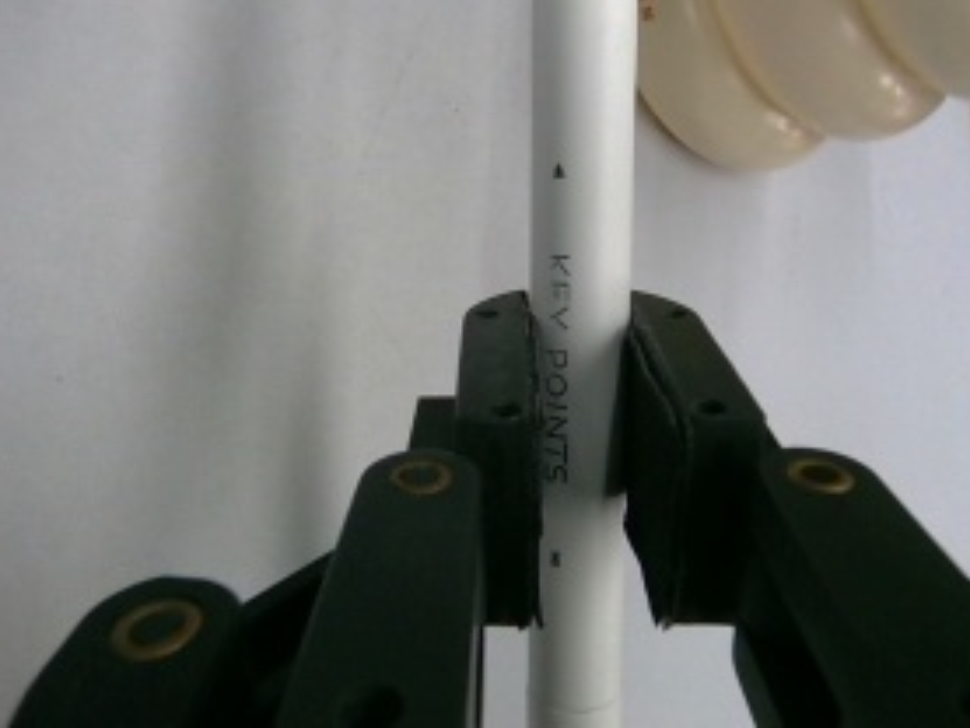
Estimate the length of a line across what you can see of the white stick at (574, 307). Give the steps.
Real span: about 1.1 cm
Endpoints: (535, 307), (630, 308)
Apparent span = sqrt((630 - 535)^2 + (308 - 307)^2) = 95 px
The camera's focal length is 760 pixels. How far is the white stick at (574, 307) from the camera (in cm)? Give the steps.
Distance = focal length * real span / apparent span = 760 * 1.1 / 95 = 8.8 cm
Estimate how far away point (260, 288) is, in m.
0.142
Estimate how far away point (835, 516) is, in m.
0.063
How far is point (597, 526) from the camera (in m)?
0.088
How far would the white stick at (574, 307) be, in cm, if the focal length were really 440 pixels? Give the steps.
Distance = focal length * real span / apparent span = 440 * 1.1 / 95 = 5.1 cm
